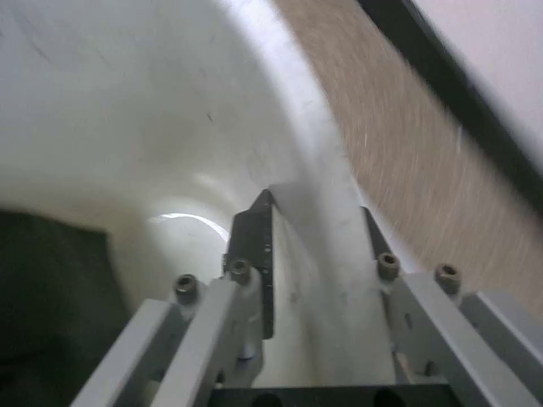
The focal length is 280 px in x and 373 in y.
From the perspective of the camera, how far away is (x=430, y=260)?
35.1cm

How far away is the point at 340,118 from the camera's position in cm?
38.7

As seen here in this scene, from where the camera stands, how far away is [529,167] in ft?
1.184

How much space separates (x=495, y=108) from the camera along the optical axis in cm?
35.6

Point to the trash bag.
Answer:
[51,294]

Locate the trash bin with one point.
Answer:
(169, 113)

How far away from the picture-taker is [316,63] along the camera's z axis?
0.407m

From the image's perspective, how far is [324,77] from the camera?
403 mm
